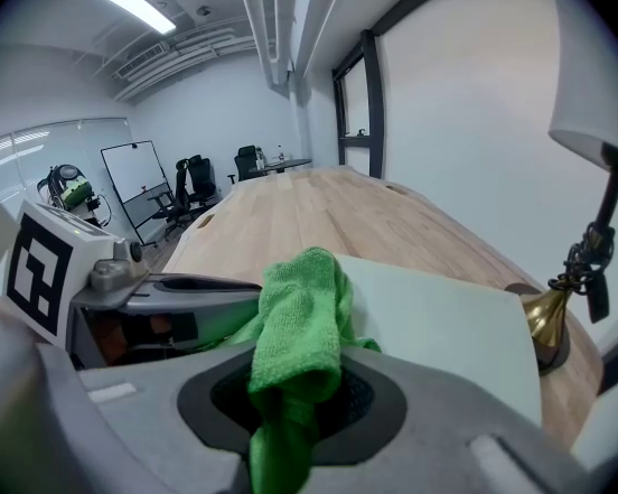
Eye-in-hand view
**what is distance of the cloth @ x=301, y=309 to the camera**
Approximately 0.1 m

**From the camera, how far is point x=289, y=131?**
Approximately 2.6 m

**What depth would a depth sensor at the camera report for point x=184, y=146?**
Approximately 2.4 m

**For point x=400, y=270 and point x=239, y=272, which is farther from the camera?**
Point x=239, y=272

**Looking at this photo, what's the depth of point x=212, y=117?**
Approximately 2.2 m

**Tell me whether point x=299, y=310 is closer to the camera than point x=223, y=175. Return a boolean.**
True

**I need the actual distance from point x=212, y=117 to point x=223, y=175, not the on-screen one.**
Approximately 1.1 m

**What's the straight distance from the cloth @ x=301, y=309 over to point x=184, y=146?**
Approximately 3.7 m

